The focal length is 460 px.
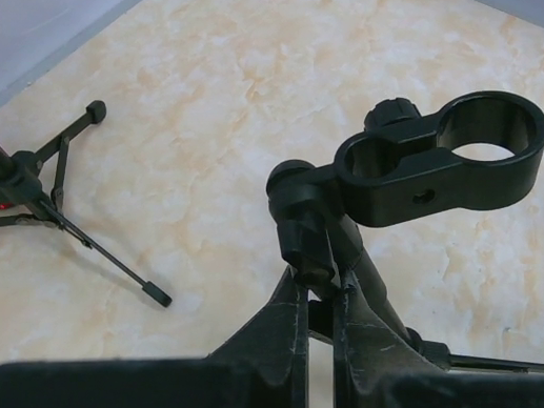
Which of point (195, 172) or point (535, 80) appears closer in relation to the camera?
point (195, 172)

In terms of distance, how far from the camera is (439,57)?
1.414ft

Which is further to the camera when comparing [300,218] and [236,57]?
[236,57]

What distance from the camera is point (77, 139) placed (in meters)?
0.408

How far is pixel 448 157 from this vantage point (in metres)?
0.106

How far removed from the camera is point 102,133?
41.0 centimetres

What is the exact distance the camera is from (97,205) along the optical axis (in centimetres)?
37.3

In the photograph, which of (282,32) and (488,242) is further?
(282,32)

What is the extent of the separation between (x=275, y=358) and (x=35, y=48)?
487 millimetres

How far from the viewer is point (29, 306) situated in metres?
0.334

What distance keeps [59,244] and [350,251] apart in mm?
293

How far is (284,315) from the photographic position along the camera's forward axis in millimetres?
100

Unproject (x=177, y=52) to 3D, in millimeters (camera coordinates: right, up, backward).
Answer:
(-90, 146, -456)

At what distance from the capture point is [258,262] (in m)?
0.337

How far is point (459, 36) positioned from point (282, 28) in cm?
17.8

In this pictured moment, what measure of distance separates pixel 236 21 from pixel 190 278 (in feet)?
0.909

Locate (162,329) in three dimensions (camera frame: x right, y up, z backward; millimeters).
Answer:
(-74, -86, -317)

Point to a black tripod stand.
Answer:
[373, 274]
